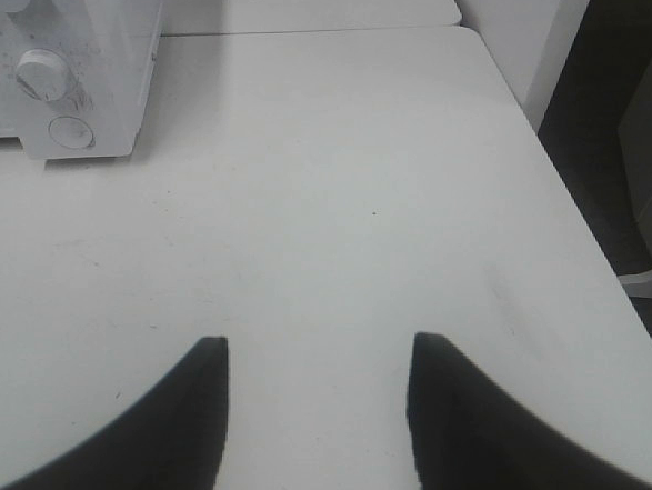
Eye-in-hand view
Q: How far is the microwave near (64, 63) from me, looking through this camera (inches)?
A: 17.0 inches from the camera.
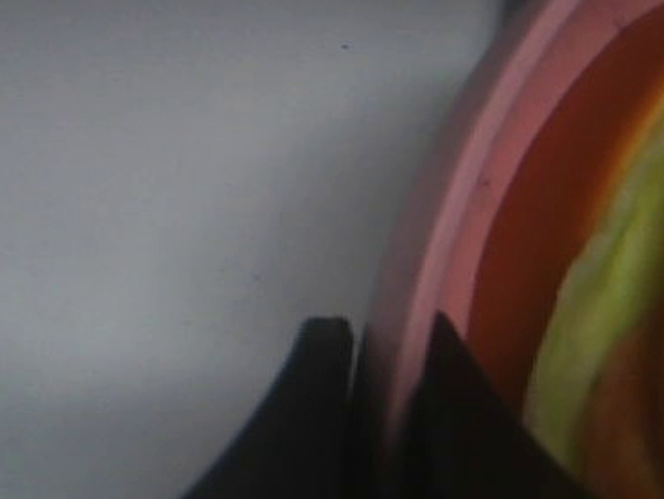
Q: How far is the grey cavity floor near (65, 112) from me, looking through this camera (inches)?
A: 8.1 inches from the camera.
